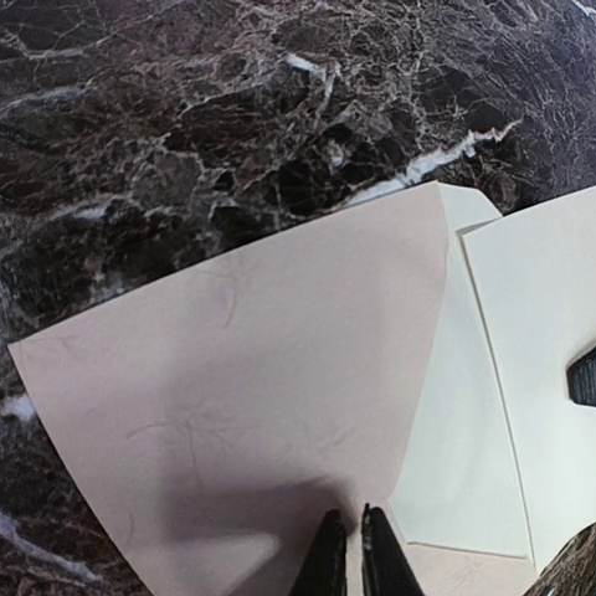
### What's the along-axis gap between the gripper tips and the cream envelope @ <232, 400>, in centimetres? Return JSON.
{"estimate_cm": 0.7}

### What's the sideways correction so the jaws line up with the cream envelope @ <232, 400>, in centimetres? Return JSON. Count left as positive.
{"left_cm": 2.6}

